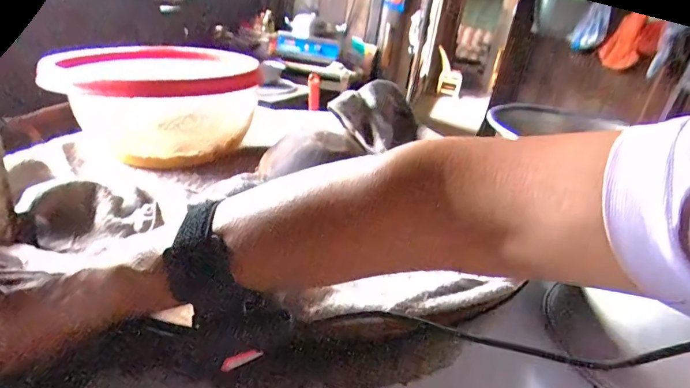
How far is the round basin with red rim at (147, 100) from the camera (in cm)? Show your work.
Opposite edges: (35, 82), (261, 82)
Real span ≈ 27.9 cm
Apparent span = 261 − 35 = 226 px
Focal length ≈ 420 px
Distance from the camera = focal length × real span / apparent span = 420 × 27.9 / 226 = 51.8 cm
